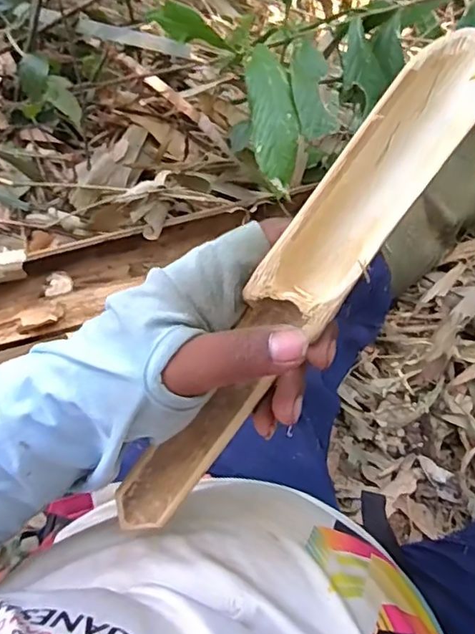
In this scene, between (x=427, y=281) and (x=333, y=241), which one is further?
(x=427, y=281)

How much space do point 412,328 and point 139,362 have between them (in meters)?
0.611

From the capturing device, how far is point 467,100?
23.6cm

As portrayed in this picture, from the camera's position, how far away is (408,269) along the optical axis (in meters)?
0.762

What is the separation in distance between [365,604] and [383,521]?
0.700ft

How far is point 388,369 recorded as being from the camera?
2.499ft

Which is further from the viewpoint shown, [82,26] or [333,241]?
[82,26]

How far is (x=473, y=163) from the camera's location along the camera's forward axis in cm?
83.2

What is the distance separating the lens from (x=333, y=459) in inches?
27.48

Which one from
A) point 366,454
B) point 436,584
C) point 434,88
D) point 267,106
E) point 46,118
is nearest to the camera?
point 434,88

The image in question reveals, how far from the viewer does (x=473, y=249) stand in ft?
2.937

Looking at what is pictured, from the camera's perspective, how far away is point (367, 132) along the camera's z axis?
240 millimetres

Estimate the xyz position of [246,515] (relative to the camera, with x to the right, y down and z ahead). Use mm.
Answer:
(7, 123, 355)

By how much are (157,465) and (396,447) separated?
46.8 centimetres

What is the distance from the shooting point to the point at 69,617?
251 mm

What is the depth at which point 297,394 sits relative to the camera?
27.3 centimetres

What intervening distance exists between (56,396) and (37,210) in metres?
0.573

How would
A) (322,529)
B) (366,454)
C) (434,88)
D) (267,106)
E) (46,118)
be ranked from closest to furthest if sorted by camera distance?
(434,88) → (322,529) → (267,106) → (366,454) → (46,118)

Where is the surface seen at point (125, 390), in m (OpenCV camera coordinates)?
(-0.047, 0.032, 0.252)

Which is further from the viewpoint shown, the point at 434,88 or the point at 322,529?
the point at 322,529

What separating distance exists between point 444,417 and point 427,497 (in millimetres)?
101

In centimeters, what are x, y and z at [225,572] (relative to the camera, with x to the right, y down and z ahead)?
(-0.5, 13.6, 30.7)

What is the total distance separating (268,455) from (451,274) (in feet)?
1.552
